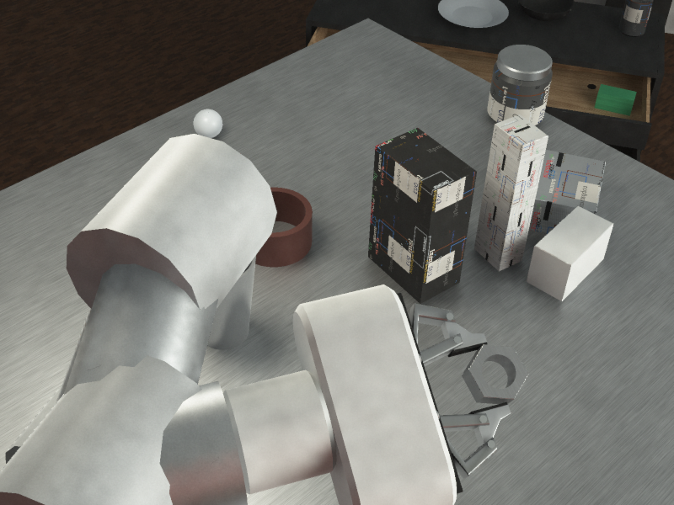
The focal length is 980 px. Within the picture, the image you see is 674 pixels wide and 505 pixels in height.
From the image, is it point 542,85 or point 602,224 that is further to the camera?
point 542,85

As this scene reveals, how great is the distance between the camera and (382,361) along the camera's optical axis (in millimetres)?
553

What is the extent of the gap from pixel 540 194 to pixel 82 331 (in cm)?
66.3

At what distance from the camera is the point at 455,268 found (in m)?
1.124

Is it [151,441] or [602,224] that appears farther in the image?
[602,224]

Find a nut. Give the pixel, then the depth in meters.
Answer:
[510, 367], 0.590 meters

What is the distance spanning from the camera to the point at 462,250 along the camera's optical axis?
3.645 feet

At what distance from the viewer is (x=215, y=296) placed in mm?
595

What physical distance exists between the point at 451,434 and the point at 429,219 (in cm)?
22.6

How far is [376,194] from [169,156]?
1.662 ft

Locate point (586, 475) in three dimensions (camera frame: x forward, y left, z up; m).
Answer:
(0.955, -0.244, -0.219)

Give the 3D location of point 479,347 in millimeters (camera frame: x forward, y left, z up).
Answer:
(592, -87, -57)

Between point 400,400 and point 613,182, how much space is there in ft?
2.758

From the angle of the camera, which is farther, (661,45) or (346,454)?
(661,45)

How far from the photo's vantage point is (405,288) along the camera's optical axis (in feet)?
3.719

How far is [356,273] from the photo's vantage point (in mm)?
1156

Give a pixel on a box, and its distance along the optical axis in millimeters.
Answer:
(569, 252), 1105 millimeters

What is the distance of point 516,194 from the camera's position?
1.086m

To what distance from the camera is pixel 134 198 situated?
0.588 metres
